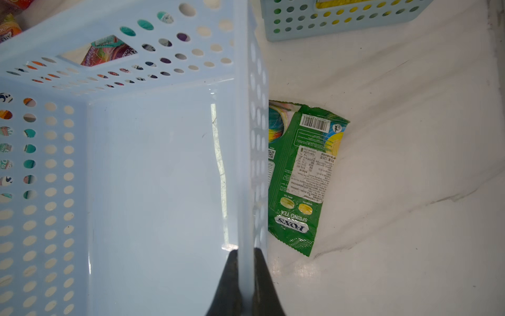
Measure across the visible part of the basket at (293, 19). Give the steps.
Physical size ≈ 19.1 cm
Edges: (264, 20), (409, 20)
Size in pixels = 409 − 264 = 145 px
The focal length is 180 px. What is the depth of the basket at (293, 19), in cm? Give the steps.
Depth = focal length × physical size / size in pixels = 180 × 19.1 / 145 = 23.7 cm
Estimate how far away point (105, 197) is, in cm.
17.6
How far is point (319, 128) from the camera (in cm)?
22.3
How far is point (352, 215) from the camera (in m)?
0.23
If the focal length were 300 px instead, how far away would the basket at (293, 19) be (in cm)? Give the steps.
Depth = focal length × physical size / size in pixels = 300 × 19.1 / 145 = 39.5 cm
